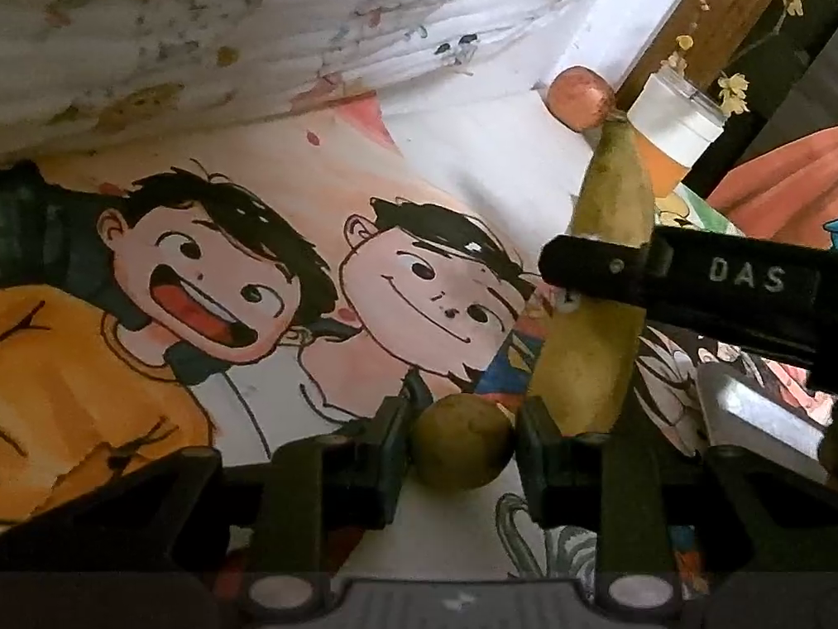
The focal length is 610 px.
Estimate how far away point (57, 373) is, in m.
0.117
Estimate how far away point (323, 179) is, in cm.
24.9
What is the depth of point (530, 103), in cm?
54.7
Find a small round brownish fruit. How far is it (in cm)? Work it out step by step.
Position in the image: (462, 440)
Edge pixels: (462, 393), (462, 490)
Size in the image = 490 - 393 = 97 px
True size: about 2.3 cm
Distance = focal length * true size / size in the image = 610 * 2.3 / 97 = 14.5 cm
